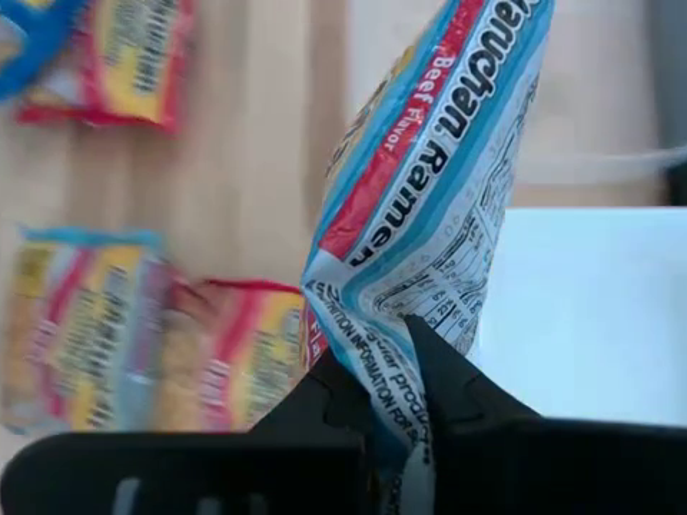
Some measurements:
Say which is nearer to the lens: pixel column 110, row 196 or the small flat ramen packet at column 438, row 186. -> the small flat ramen packet at column 438, row 186
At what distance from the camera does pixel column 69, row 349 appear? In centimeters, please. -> around 25.9 cm
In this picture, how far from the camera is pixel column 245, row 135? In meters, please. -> around 0.327 m
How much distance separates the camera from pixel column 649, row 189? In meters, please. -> around 0.290 m
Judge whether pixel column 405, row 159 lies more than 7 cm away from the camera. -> yes
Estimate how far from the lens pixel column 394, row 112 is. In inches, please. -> around 3.5 in
